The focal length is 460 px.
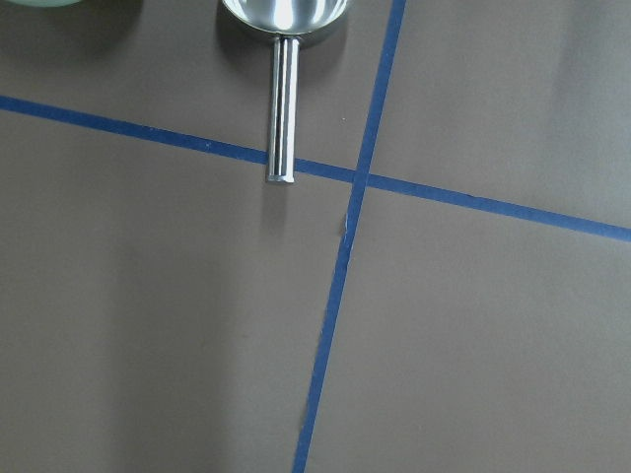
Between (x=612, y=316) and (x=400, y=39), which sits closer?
(x=400, y=39)

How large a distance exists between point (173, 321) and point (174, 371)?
40 millimetres

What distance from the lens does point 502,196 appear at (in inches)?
14.00

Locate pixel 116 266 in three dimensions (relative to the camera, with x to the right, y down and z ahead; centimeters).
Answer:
(-15.1, 2.4, 34.5)

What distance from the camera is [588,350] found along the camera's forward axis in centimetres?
36.8

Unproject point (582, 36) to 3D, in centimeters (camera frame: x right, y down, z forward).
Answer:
(20.5, -15.3, 35.0)

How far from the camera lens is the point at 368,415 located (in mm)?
363

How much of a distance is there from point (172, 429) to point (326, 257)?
0.181 metres

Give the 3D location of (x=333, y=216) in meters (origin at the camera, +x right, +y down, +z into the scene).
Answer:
(0.013, -0.014, 0.351)

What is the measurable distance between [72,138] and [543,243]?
36.9 centimetres

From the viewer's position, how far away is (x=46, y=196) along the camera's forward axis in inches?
13.34

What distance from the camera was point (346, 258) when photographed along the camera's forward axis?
0.353 metres

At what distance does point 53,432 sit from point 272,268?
0.212 metres

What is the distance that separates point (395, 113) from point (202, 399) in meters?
0.267

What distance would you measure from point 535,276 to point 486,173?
0.298 ft

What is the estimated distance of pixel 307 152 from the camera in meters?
0.346

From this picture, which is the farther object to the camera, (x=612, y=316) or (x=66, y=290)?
(x=612, y=316)

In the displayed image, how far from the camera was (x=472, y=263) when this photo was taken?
1.176ft

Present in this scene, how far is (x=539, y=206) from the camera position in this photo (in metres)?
0.358

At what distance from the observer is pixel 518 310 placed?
36.3 centimetres

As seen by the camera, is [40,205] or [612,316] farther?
[612,316]
